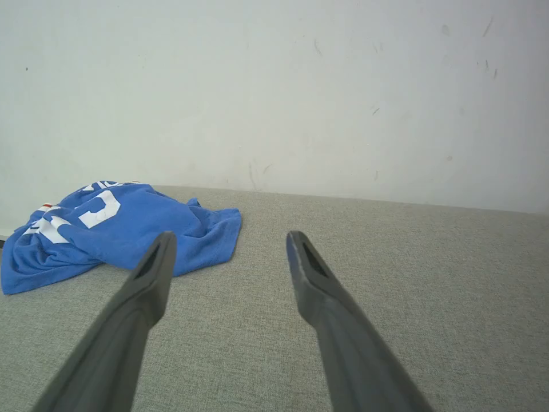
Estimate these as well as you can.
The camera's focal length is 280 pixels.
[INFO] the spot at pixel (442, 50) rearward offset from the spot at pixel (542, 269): 0.156 m.
